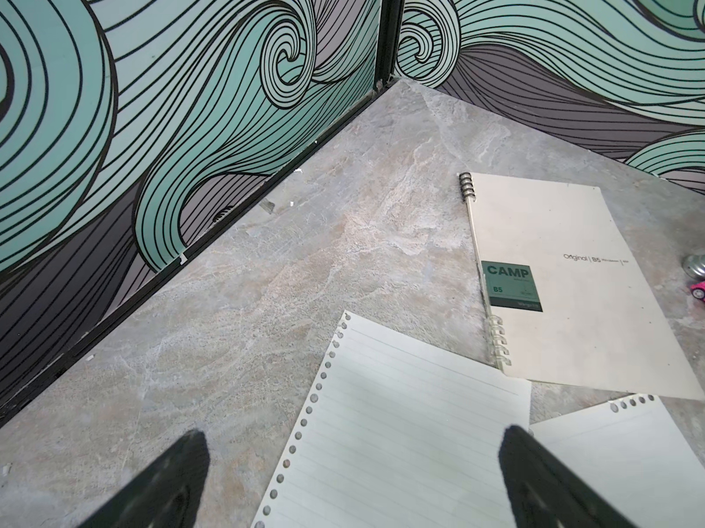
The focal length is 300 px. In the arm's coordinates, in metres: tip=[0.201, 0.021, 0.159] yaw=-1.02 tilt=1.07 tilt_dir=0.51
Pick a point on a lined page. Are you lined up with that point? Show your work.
Lined page: at (392, 460)
Spot straight below the gripper: (339, 465)
Gap right in the image ≈ 0.041 m
Gap up in the image ≈ 0.003 m
Image right, in the arm's axes = (cos(yaw), sin(yaw)) = (cos(-1.02), sin(-1.02)) = (0.523, -0.852)
Image up, in the arm's axes = (-sin(yaw), cos(yaw)) = (0.852, 0.523)
Move = gap right · image right + gap up · image up = 0.041 · (0.523, -0.852) + 0.003 · (0.852, 0.523) = (0.024, -0.033) m
Goal = tip + move = (0.201, 0.021) + (0.024, -0.033) = (0.225, -0.012) m
Distance to move = √(0.024² + (-0.033)²) = 0.041 m
Lined up (within 0.02 m)? 0.041 ≥ 0.02, so no
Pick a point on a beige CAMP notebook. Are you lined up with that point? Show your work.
Beige CAMP notebook: at (580, 328)
Spot straight below the gripper: (339, 465)
Gap right in the image ≈ 0.240 m
Gap up in the image ≈ 0.108 m
Image right, in the arm's axes = (cos(yaw), sin(yaw)) = (cos(-1.02), sin(-1.02)) = (0.523, -0.852)
Image up, in the arm's axes = (-sin(yaw), cos(yaw)) = (0.852, 0.523)
Move = gap right · image right + gap up · image up = 0.240 · (0.523, -0.852) + 0.108 · (0.852, 0.523) = (0.218, -0.148) m
Goal = tip + move = (0.201, 0.021) + (0.218, -0.148) = (0.419, -0.127) m
Distance to move = √(0.218² + (-0.148)²) = 0.263 m
Lined up (within 0.02 m)? 0.263 ≥ 0.02, so no
